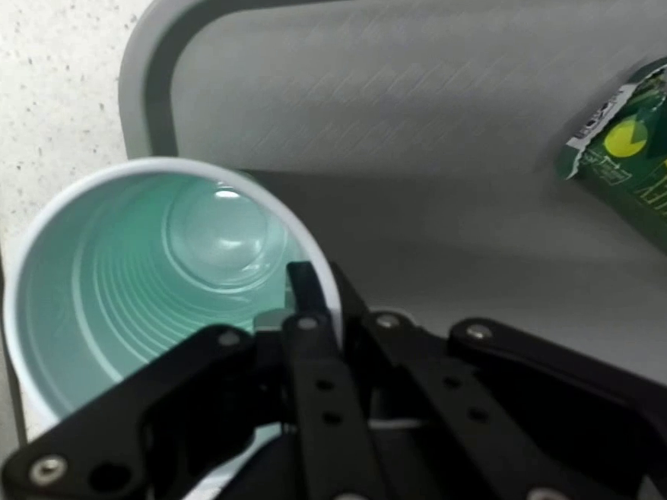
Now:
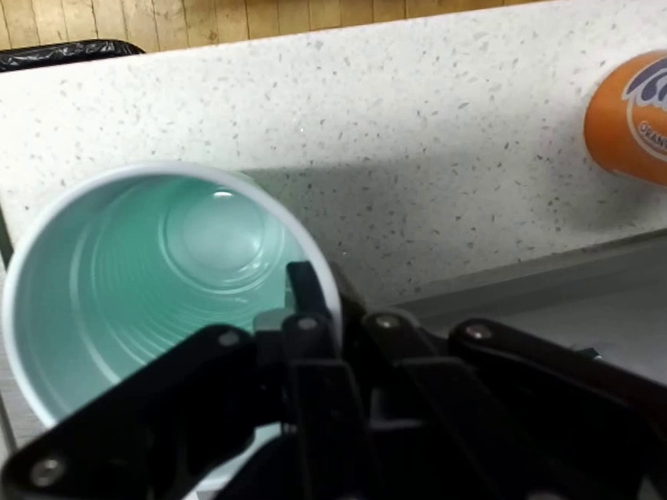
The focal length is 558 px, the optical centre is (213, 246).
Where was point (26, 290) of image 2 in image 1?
moved
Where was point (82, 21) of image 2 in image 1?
out of view
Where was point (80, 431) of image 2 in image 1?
on the gripper
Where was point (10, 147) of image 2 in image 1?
out of view
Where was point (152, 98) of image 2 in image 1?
out of view
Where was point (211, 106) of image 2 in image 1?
out of view
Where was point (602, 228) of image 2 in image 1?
out of view
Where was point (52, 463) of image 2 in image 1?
on the gripper
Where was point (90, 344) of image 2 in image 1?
moved
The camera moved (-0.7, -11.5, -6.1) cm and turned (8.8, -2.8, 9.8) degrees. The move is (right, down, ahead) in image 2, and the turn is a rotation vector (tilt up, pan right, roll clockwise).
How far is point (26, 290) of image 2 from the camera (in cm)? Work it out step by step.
Match in image 1: it moved, so can't triangulate
Depth ≈ 16.9 cm
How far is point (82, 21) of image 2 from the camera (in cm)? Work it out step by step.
Match in image 1: out of view, so can't triangulate
Depth ≈ 111.4 cm
